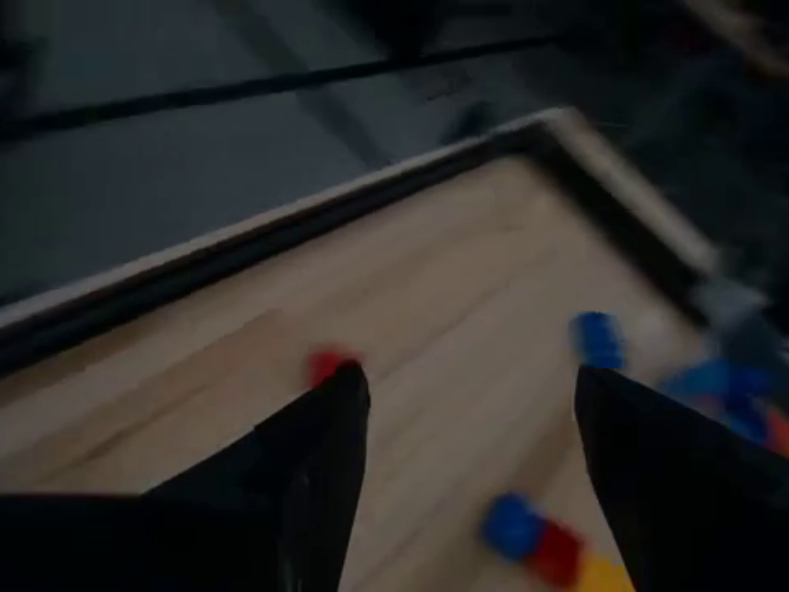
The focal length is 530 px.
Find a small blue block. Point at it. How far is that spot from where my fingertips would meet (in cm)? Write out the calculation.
Where the fingertips would meet: at (480, 393), depth ≈ 11.0 cm
Small blue block: at (513, 525), depth ≈ 35.8 cm
Ahead = object depth - fingertip depth = 35.8 - 11.0 = 24.8 cm
Right of the fingertips ≈ 4.6 cm
Down from the fingertips ≈ 13.3 cm
Straight-line distance = √(ahead² + right² + down²) = √(24.8² + 4.6² + 13.3²) = 28.5 cm
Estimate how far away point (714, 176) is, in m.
2.949
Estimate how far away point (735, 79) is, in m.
2.769
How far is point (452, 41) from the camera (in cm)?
266.2
